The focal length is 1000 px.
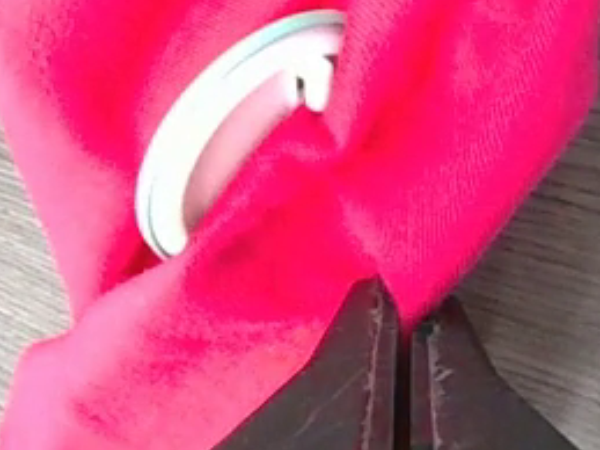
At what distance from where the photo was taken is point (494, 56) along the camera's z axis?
142 millimetres

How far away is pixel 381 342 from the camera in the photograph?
0.118 metres

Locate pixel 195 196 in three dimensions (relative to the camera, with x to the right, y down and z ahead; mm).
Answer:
(-16, -5, 163)

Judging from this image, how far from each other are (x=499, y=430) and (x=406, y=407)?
0.054 feet

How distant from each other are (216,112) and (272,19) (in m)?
0.026

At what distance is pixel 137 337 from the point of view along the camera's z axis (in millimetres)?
169

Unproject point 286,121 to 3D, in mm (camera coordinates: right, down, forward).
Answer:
(-2, -16, 158)

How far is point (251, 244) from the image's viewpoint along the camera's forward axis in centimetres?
15.7

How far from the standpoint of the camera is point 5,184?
0.298 metres

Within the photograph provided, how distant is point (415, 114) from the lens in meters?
0.147

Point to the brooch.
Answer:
[228, 124]

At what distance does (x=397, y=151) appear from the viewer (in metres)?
0.147

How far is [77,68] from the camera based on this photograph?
0.622ft

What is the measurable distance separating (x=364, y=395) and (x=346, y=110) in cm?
6.0

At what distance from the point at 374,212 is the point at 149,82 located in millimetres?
65
